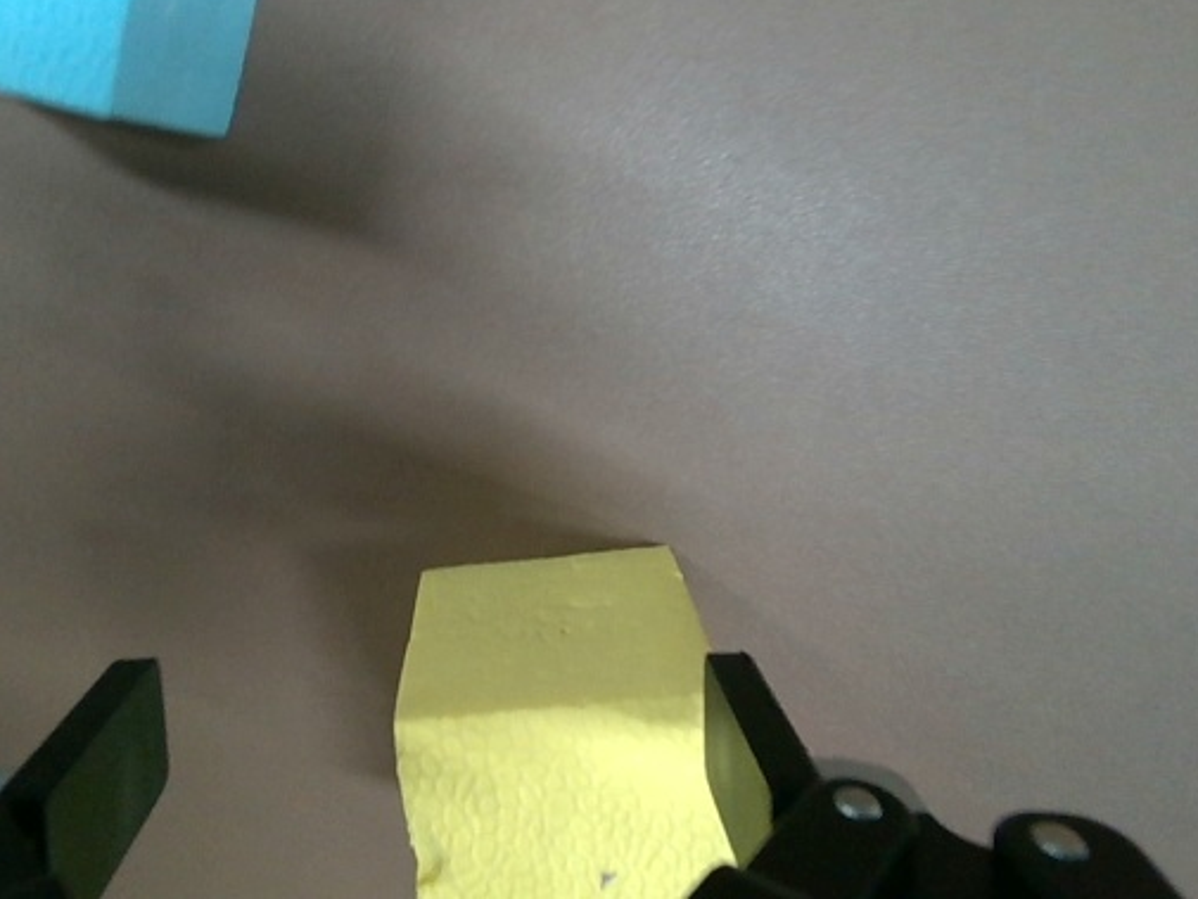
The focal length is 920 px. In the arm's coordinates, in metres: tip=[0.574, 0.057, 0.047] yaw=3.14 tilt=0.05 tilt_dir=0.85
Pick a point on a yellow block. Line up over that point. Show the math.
Yellow block: pixel (551, 722)
Spot straight below the gripper: (444, 616)
Error right in the picture ~ 0.020 m
Error up in the picture ~ -0.005 m
Picture right, in the arm's axes = (cos(yaw), sin(yaw)) = (cos(3.14), sin(3.14)) = (-1.000, 0.002)
Picture up, in the arm's axes = (-sin(yaw), cos(yaw)) = (-0.002, -1.000)
Move = error right * picture right + error up * picture up = 0.020 * (-1.000, 0.002) + (-0.005) * (-0.002, -1.000) = (-0.020, 0.005) m
New position = tip + move = (0.574, 0.057) + (-0.020, 0.005) = (0.554, 0.062) m
Distance to move = sqrt((-0.020)**2 + 0.005**2) = 0.021 m
Lined up to begin with (within 0.02 m)? 0.021 >= 0.02, so no
